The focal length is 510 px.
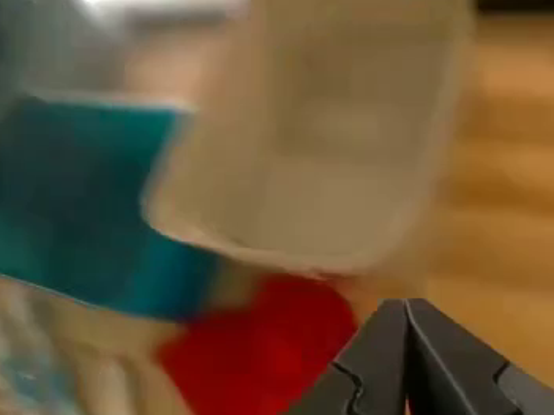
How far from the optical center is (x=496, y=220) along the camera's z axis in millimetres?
269

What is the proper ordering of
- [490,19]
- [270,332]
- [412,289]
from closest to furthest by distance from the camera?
[412,289] < [270,332] < [490,19]

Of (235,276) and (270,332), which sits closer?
(270,332)

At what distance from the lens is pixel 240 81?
1.075ft

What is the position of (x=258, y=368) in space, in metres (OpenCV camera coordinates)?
(-0.010, 0.091, 0.293)

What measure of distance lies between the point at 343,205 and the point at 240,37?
0.395ft

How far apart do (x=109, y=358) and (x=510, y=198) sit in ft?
0.91

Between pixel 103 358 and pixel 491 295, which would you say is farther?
pixel 103 358

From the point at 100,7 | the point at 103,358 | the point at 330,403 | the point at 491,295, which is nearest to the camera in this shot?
the point at 330,403

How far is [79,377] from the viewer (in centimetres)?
36.4

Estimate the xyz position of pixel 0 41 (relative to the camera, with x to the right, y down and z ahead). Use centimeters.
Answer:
(-24.8, -15.1, 51.9)

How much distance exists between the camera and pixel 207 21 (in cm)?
44.7

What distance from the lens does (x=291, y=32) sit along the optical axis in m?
0.36

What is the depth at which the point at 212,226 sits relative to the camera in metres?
0.32

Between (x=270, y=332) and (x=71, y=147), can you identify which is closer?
(x=270, y=332)

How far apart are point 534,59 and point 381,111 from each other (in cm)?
10.0

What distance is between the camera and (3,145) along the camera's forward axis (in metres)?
0.41

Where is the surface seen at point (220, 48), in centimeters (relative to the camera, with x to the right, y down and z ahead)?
(-3.2, -9.4, 31.4)

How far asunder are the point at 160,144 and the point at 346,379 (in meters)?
0.33

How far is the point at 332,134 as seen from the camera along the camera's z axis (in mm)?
345

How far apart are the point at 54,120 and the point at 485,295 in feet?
1.10

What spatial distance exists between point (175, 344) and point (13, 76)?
0.23m

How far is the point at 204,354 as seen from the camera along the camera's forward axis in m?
0.32
